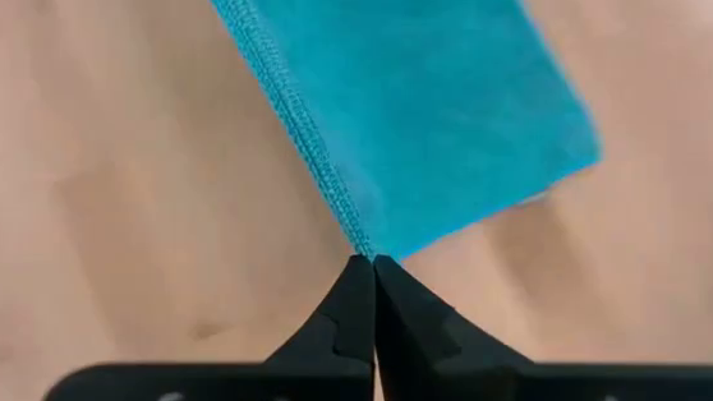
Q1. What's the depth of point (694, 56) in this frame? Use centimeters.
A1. 28.0

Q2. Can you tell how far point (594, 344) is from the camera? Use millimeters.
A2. 260

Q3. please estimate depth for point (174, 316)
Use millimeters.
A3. 243

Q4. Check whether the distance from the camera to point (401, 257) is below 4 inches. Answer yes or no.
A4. no

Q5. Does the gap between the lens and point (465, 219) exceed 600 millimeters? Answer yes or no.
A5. no

